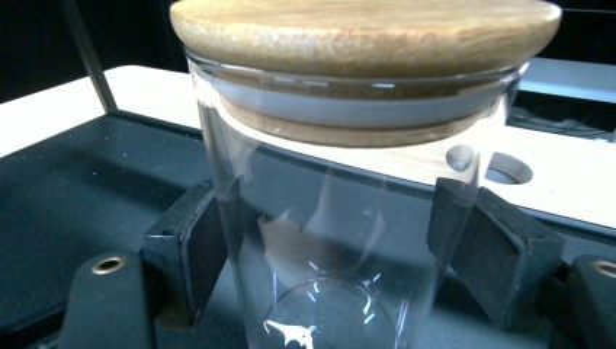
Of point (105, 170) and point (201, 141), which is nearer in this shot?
point (105, 170)

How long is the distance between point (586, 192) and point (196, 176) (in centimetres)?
29.0

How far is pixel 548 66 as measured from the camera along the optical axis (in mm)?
1454

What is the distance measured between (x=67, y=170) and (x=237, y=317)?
0.20m

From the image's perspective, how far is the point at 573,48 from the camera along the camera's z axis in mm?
1457

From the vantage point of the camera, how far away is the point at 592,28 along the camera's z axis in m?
1.39

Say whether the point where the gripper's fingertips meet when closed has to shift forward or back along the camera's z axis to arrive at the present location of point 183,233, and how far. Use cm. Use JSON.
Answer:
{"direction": "back", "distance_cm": 4.4}

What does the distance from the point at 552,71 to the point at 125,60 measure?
5.987 feet

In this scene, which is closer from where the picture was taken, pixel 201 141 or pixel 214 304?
pixel 214 304

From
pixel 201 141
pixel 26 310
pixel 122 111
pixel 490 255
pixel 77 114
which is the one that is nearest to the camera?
pixel 490 255

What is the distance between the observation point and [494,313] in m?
0.07

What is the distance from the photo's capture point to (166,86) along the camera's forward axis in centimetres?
43.3

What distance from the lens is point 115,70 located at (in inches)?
19.56

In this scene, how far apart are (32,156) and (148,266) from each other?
276mm

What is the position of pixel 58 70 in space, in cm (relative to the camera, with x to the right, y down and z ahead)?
(-79.0, -32.9, 99.6)

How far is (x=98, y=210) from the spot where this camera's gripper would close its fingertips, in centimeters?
17.3

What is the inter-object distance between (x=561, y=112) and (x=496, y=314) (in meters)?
2.09

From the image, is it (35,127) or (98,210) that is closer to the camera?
(98,210)

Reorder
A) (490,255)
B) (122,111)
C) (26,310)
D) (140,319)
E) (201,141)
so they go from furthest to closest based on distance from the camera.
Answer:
(122,111) → (201,141) → (26,310) → (490,255) → (140,319)

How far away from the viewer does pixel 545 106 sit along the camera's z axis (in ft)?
5.50

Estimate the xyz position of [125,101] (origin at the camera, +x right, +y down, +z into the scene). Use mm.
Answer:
(-225, -91, 389)

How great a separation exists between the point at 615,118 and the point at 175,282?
7.178 ft

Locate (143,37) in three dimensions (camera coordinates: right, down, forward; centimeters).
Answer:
(-65.9, -55.0, 125.8)

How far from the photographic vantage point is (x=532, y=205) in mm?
221

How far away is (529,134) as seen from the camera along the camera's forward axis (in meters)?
0.31

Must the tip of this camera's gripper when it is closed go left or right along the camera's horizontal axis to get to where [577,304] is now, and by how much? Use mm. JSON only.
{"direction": "right", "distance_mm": 39}

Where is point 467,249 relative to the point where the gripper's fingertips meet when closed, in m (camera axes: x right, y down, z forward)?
(0.034, 0.014, -0.028)
